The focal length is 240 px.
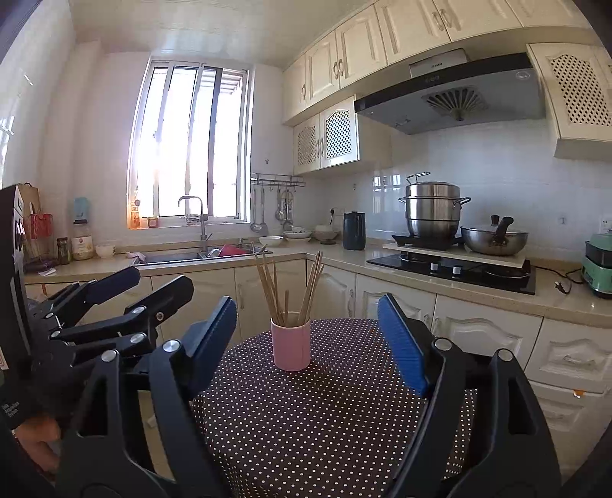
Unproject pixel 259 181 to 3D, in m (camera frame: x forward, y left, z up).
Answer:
(1.723, 0.355, 0.416)

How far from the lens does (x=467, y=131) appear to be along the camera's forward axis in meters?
0.96

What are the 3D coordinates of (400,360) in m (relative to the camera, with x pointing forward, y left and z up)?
(0.080, -0.038, -0.050)

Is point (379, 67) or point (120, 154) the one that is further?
point (120, 154)

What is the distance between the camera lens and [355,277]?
101.4 cm

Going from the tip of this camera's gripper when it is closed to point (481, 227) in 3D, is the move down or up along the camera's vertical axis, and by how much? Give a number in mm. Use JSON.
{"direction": "up", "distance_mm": 71}

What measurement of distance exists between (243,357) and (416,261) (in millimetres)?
833

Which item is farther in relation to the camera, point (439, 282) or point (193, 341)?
point (439, 282)

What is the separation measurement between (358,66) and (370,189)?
869 millimetres

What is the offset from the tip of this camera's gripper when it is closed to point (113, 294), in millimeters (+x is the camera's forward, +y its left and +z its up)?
(16, 165, -13)

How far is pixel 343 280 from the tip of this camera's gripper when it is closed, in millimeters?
988

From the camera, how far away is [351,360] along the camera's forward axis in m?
0.46

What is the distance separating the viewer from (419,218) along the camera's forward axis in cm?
93.9

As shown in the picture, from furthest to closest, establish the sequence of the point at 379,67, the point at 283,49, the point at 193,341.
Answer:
the point at 283,49
the point at 379,67
the point at 193,341

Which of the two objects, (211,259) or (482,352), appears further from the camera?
(211,259)

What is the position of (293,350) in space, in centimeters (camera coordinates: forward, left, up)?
(41.8, 2.5, -22.1)

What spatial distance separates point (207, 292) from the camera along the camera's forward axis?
1036 mm

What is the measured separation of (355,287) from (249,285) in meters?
0.52

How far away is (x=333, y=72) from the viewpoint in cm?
120.8

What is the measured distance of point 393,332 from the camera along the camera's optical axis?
3.71 inches

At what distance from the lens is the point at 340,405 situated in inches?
12.59

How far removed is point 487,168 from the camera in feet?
2.98

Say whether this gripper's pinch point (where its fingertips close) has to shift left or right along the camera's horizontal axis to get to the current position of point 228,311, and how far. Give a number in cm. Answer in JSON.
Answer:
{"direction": "left", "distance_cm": 3.7}

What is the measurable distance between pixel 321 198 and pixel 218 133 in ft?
3.35

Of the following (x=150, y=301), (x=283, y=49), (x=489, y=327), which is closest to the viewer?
(x=150, y=301)

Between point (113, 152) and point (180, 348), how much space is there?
5.570 ft

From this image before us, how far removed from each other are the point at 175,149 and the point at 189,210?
474 millimetres
